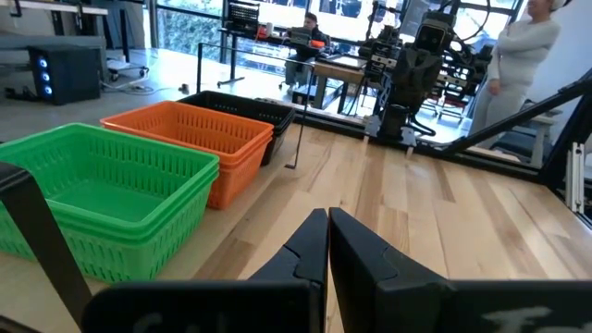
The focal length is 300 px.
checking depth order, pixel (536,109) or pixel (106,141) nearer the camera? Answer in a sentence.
Pretty sure it's pixel (106,141).
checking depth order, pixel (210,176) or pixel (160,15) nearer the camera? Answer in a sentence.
Pretty sure it's pixel (210,176).
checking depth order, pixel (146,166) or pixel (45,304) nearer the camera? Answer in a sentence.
Pretty sure it's pixel (45,304).
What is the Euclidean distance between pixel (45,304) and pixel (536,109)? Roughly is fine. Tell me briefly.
83 cm
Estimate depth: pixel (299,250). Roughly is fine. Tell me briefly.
Somewhere near 7 cm.
